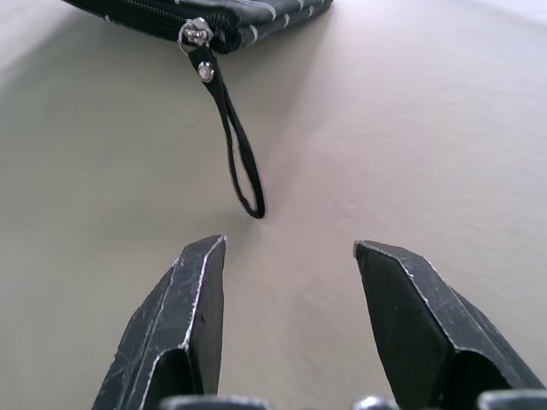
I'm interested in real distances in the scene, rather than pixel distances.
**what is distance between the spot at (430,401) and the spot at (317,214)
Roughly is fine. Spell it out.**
Ten centimetres

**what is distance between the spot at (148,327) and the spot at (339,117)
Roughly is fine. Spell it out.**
Fifteen centimetres

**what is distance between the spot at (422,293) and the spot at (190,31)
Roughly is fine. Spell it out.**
Thirteen centimetres

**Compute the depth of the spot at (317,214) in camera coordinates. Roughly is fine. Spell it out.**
Sixteen centimetres

